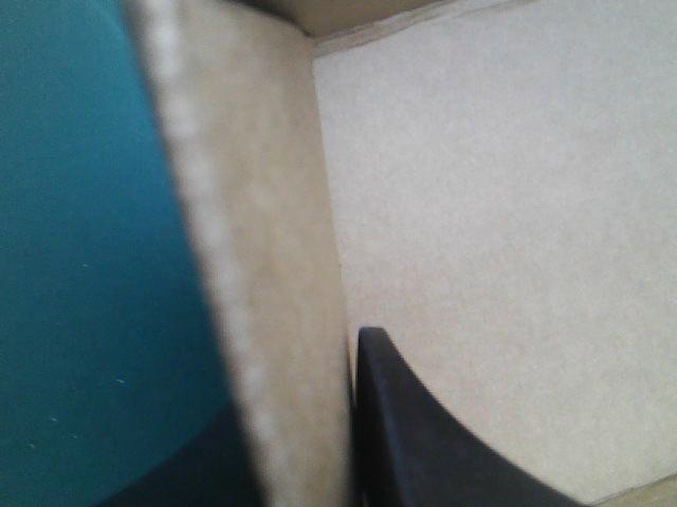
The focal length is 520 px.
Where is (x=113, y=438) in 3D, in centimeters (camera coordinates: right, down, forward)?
(-8.9, 8.5, 21.3)

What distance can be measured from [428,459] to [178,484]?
3.1 cm

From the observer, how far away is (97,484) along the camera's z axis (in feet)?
0.696

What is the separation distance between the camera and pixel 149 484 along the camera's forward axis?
6.2 cm

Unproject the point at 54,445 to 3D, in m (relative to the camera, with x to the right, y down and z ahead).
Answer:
(-0.111, 0.086, 0.209)

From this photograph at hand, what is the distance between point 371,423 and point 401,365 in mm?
12

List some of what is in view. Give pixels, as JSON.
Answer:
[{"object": "teal-green cover", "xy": [86, 211]}]

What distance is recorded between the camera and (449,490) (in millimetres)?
61

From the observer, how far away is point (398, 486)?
0.062 meters

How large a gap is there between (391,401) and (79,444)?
17.7cm

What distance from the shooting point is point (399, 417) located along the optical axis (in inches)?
3.13

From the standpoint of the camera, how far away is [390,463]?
0.068 meters

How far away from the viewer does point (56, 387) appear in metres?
0.210

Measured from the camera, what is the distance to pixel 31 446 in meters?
0.207
